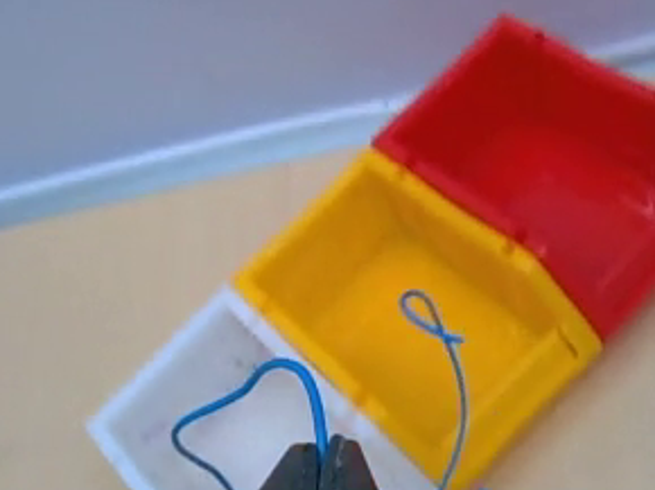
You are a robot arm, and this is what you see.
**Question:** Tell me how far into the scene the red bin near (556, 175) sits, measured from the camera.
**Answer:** About 566 millimetres

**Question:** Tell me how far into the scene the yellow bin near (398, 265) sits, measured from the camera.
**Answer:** About 575 millimetres

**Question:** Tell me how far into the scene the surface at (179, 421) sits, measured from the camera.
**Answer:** About 561 millimetres

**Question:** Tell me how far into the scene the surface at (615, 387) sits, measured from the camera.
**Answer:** About 486 millimetres

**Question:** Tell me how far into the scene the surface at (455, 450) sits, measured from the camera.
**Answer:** About 459 millimetres

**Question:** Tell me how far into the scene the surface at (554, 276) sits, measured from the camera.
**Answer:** About 464 millimetres

